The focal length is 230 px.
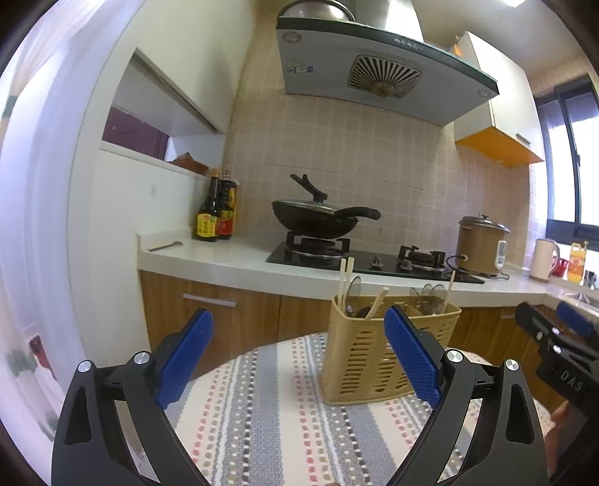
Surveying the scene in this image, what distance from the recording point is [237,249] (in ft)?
2.376

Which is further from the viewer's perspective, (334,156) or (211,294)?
(334,156)

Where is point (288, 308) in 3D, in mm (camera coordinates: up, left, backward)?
(-143, 27, -527)

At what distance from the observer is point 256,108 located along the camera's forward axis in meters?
1.006

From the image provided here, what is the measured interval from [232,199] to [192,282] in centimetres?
50.6

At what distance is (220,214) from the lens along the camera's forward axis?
0.837 m

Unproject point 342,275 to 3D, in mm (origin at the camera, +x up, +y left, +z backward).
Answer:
(-36, -57, -299)

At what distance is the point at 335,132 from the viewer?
3.351 feet

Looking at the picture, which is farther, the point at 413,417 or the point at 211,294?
the point at 211,294

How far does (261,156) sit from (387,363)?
3.382 ft

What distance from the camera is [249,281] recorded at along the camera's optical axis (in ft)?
1.668

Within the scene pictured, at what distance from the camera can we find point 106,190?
35.4cm

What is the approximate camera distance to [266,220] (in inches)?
42.78

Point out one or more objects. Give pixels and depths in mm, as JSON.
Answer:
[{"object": "tan slotted utensil basket", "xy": [367, 359], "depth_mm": 250}, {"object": "striped cloth-covered table", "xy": [270, 422], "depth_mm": 223}, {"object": "black wok", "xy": [314, 219], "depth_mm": 691}]

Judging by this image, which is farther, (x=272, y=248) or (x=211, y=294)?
(x=272, y=248)

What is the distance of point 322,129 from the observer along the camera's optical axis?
1020 mm

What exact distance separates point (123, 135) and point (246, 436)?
1.636 m

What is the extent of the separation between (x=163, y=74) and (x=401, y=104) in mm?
1067
